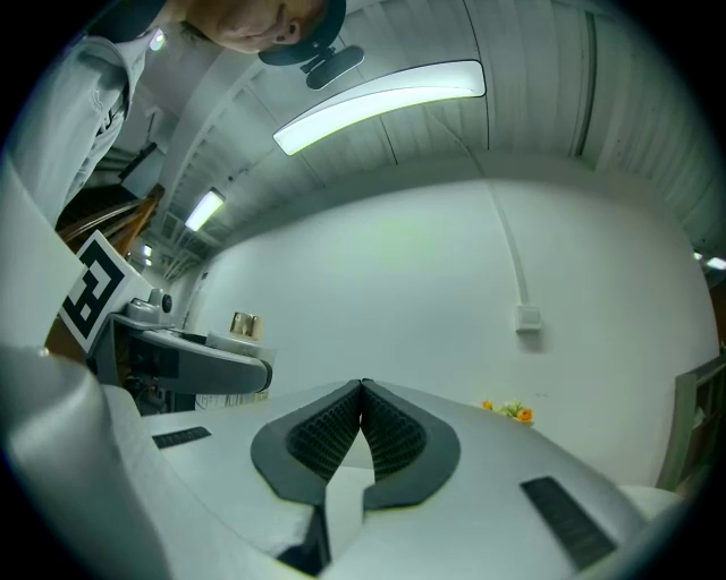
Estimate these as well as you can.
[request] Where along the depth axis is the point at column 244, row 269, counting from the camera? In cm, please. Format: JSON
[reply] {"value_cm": 141.2}
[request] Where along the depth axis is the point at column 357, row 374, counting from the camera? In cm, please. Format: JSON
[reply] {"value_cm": 64.2}
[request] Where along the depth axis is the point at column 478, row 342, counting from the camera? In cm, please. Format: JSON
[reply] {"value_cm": 51.7}
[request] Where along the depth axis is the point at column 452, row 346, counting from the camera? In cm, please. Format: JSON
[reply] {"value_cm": 55.0}
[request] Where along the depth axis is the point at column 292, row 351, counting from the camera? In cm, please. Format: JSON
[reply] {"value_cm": 81.5}
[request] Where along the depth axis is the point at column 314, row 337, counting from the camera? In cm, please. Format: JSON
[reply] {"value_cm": 79.5}
